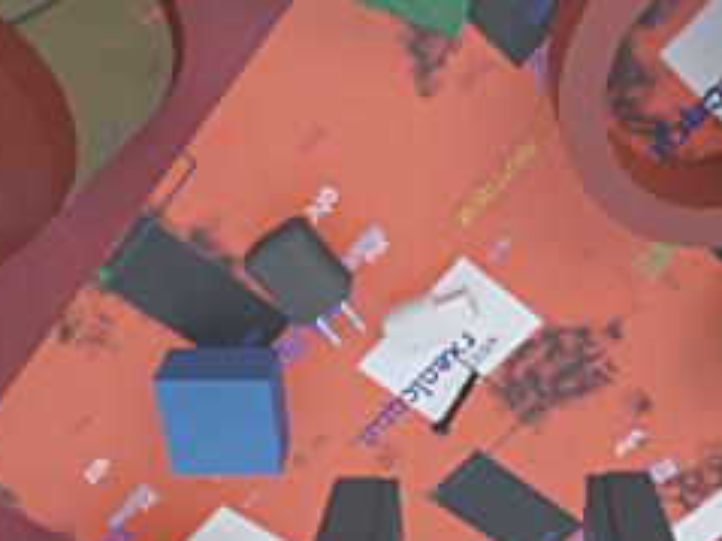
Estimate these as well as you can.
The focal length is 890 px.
the surface at (83, 74) distance to camera ... 0.256 m
lens-to-bolt at (454, 406) distance ... 0.393 m
the surface at (267, 530) or the plug at (300, 273) in front ... the plug at (300, 273)
Euclidean distance the bolt at (454, 406) to the plug at (300, 273) ... 0.096 m
the surface at (596, 418) range from camera ... 0.395 m
distance from camera to the surface at (451, 327) ... 0.365 m
